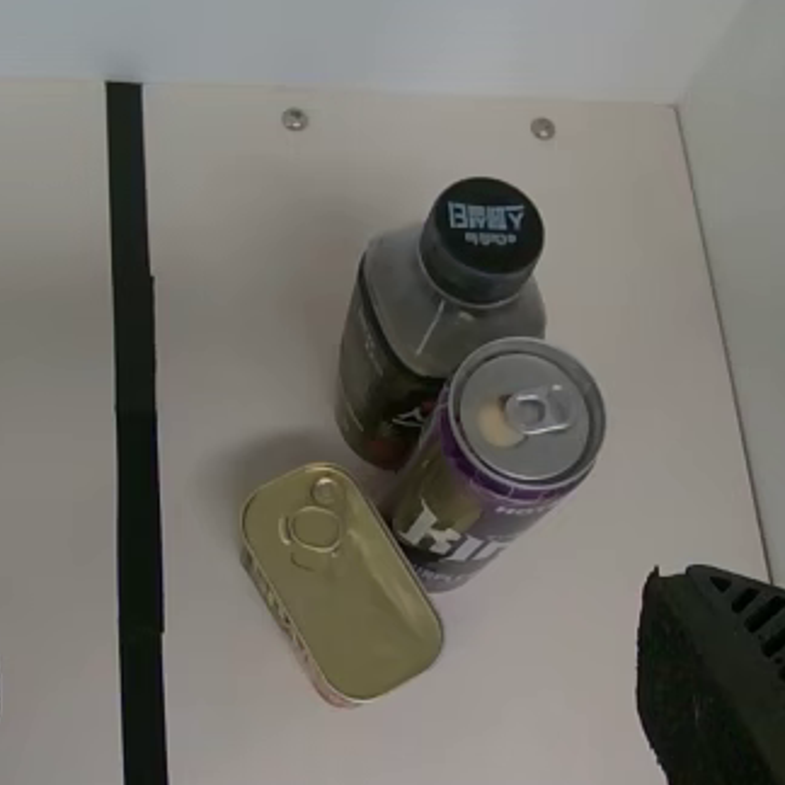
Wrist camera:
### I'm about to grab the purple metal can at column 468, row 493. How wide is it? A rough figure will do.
Looks like 5 cm.

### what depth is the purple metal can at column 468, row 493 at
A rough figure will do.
Somewhere near 33 cm.

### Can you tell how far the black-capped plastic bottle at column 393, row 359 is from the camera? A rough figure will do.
Depth: 36 cm.

